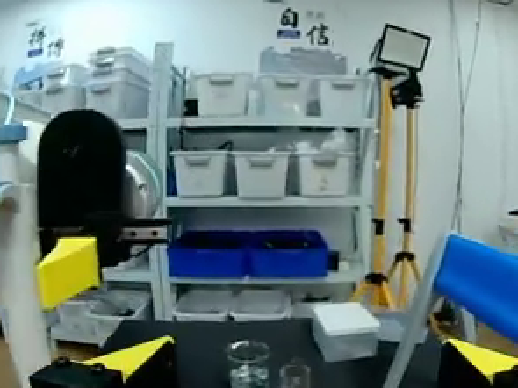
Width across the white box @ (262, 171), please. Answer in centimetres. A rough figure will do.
25 cm
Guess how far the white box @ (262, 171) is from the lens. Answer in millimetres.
1815 mm
